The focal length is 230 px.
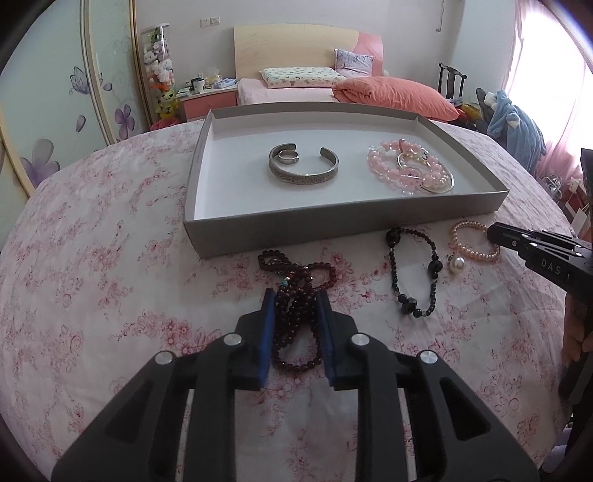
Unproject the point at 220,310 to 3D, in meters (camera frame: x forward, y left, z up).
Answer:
(0.121, 0.043, -0.039)

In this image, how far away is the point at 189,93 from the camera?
1.388m

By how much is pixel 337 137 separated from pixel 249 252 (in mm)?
193

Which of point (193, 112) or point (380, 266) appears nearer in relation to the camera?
point (380, 266)

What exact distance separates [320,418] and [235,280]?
9.3 centimetres

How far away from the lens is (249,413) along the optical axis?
0.086m

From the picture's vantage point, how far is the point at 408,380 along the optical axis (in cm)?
5.9

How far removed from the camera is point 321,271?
0.141 m

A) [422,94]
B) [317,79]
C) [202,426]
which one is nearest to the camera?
[202,426]

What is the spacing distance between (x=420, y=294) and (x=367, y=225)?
0.196ft

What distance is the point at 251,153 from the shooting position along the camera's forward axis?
22.5 cm

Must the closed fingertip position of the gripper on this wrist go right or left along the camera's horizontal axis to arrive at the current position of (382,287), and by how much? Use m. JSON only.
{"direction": "right", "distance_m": 0.055}

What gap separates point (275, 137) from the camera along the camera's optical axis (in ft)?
0.820

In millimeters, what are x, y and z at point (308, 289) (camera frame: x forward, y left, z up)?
(125, -7, -26)

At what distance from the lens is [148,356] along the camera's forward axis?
3.84 inches

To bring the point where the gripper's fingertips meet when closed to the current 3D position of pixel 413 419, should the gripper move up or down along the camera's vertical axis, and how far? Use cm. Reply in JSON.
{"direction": "down", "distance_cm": 2.1}

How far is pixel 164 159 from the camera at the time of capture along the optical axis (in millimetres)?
224

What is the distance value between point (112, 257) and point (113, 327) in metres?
0.061

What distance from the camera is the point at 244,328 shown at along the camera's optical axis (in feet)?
0.272

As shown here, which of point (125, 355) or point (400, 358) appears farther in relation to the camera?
point (125, 355)

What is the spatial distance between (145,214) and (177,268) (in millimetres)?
74

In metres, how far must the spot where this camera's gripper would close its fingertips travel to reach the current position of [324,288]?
0.019

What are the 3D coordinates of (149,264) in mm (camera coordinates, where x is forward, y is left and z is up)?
(137, 103, -16)

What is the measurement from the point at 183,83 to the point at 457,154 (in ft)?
7.112

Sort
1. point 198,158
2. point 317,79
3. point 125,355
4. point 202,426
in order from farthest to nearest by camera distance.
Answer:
point 317,79 → point 198,158 → point 125,355 → point 202,426

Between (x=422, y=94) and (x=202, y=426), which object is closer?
(x=202, y=426)

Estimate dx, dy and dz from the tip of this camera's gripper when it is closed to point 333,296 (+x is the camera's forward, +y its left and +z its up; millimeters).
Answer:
(0, -22, 3)
